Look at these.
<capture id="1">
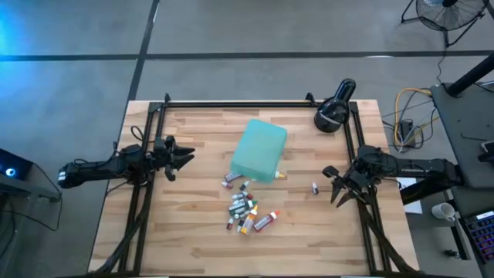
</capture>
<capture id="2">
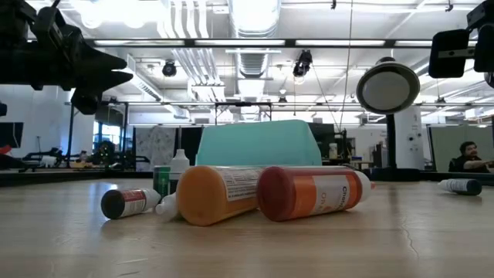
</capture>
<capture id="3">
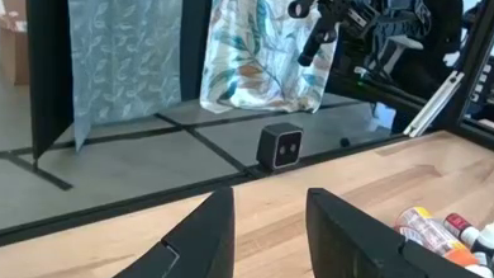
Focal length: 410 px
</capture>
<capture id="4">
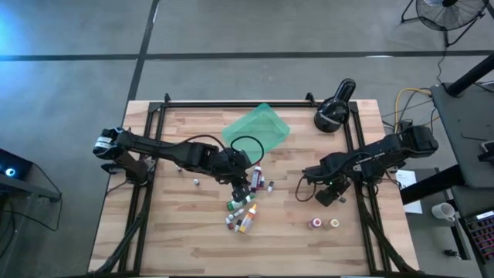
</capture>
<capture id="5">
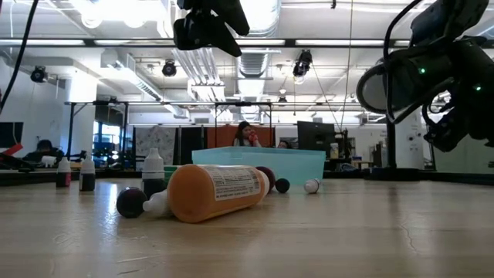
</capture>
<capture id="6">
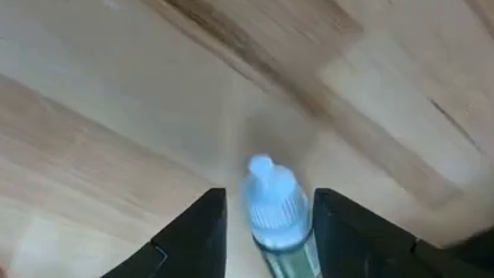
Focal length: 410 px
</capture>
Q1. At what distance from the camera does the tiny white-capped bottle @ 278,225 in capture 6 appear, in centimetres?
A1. Maybe 11 cm.

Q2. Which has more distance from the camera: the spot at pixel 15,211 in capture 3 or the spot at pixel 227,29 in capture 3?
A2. The farther one is the spot at pixel 227,29 in capture 3.

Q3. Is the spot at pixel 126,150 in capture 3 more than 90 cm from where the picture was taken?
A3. yes

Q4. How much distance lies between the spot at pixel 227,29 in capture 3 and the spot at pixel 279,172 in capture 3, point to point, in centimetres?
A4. 191 cm or so.

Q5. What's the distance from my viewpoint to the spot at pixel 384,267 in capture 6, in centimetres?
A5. 7 cm, roughly.

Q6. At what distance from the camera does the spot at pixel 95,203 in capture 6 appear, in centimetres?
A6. I'd estimate 13 cm.

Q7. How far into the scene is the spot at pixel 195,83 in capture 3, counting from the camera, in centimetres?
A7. The spot at pixel 195,83 in capture 3 sits about 233 cm away.

